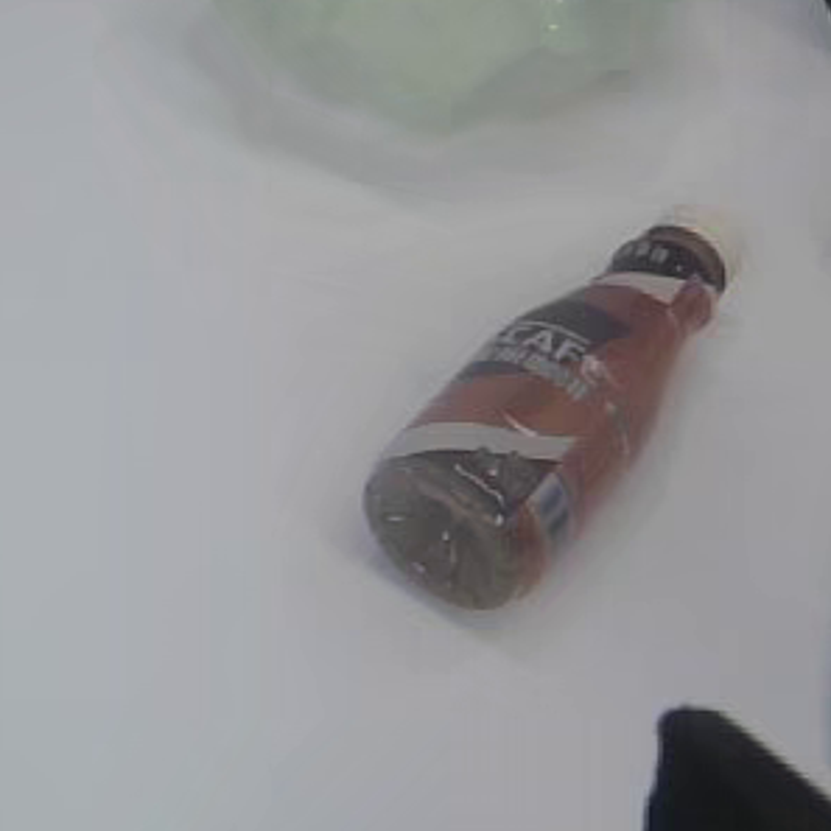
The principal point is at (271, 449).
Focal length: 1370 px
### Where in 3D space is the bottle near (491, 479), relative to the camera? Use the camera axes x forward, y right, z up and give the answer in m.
0.373, 0.059, -0.008

